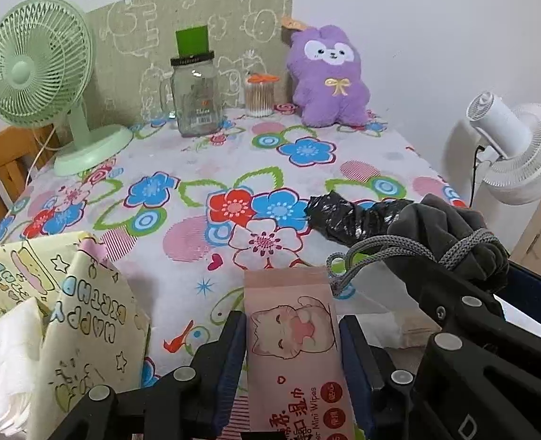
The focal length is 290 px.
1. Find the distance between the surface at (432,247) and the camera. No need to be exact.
The surface at (432,247) sits about 11 cm away.
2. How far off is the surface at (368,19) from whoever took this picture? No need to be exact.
Roughly 48 cm from the viewpoint.
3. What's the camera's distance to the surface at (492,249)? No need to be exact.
About 9 cm.
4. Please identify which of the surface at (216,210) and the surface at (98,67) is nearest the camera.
The surface at (216,210), it seems.
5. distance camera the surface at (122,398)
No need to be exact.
Looks like 7 cm.
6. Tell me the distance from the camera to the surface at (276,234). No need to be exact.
The camera is 28 cm from the surface at (276,234).
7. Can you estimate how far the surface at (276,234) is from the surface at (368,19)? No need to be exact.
Close to 52 cm.
